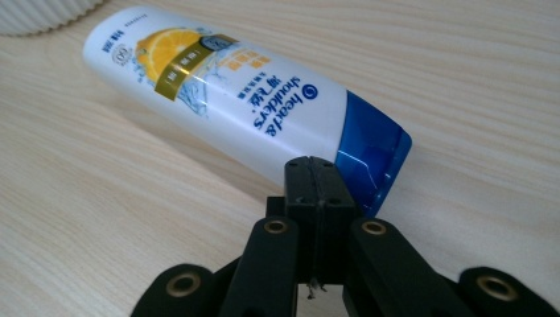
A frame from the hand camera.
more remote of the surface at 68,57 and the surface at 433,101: surface at 68,57
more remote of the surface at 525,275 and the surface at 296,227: surface at 525,275
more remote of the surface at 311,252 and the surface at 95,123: surface at 95,123
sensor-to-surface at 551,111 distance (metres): 0.146
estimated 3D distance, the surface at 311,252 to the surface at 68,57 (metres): 0.214
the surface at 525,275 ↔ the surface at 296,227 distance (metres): 0.110
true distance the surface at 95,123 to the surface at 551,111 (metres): 0.248
